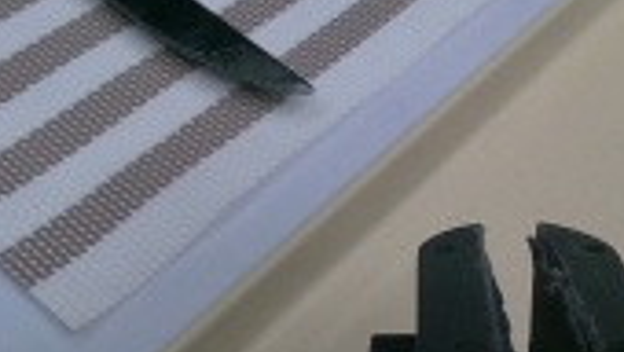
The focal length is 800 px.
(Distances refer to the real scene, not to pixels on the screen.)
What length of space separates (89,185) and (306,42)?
6.6 centimetres

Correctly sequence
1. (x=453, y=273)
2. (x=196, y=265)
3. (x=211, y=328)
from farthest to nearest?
(x=196, y=265), (x=211, y=328), (x=453, y=273)

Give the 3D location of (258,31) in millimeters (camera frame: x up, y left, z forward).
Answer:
(37, 13, 215)

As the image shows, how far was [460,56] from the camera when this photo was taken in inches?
8.28

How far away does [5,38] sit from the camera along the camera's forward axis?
0.698 feet

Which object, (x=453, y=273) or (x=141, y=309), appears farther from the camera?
(x=141, y=309)

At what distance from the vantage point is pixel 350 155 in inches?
7.50

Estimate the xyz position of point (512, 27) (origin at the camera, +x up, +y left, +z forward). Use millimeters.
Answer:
(41, -55, 218)

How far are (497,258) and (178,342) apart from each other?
0.227ft

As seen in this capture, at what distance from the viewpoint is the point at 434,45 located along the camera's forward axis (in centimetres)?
21.3

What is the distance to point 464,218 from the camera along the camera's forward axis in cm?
17.6

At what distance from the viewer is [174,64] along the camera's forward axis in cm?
20.8

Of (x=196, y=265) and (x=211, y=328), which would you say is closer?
(x=211, y=328)

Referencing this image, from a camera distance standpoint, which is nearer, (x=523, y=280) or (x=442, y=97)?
(x=523, y=280)

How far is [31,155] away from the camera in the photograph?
0.19m

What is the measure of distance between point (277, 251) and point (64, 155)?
61 millimetres

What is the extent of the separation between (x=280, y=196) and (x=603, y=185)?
7.6 centimetres

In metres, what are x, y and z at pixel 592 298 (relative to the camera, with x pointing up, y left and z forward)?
(-0.013, -0.030, 0.081)

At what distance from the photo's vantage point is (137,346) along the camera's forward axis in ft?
0.53

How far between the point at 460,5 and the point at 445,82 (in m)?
0.03

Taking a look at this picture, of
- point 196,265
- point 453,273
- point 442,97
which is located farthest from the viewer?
point 442,97

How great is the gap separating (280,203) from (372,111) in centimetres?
3.5

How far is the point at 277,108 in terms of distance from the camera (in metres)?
0.20
